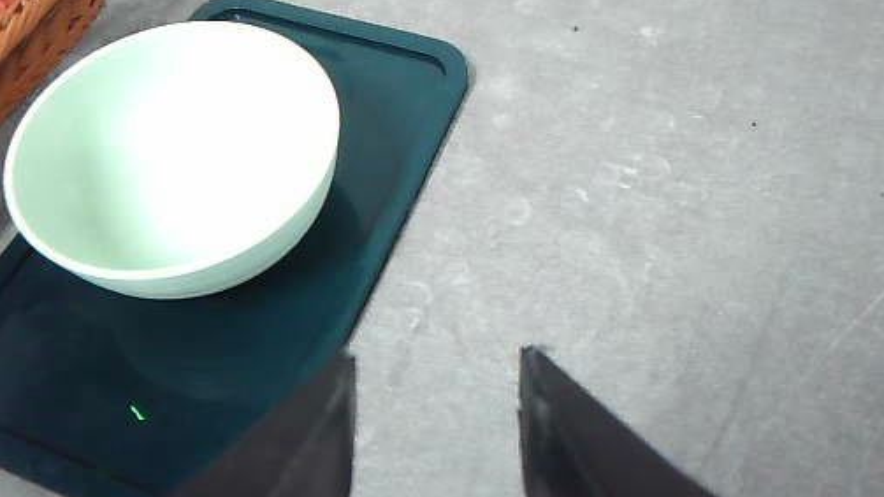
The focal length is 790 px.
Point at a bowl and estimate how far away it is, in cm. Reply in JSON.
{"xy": [167, 171], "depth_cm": 37.1}
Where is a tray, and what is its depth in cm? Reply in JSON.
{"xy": [101, 394], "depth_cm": 32.4}
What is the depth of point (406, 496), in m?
0.299
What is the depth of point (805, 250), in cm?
35.2
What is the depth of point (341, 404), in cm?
10.6
